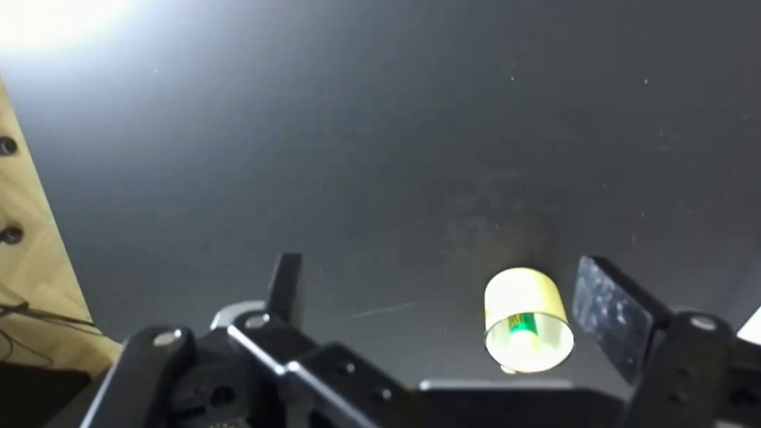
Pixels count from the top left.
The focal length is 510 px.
**Question:** Would a 60 mm slot accommodate the cup widthwise?
**Answer:** No

**Question:** What is the longest dimension of the cup in mm? No need to be exact.
**Answer:** 120

**Question:** From the camera, how far is the cup in mm? No need to be exact.
**Answer:** 576

**Question:** Please determine how far apart the cup at (520, 290) and the glue stick at (522, 322) are. (in mm) No need to be exact.
**Answer:** 39

**Question:** please estimate depth for the glue stick
(in mm) No need to be exact.
**Answer:** 554

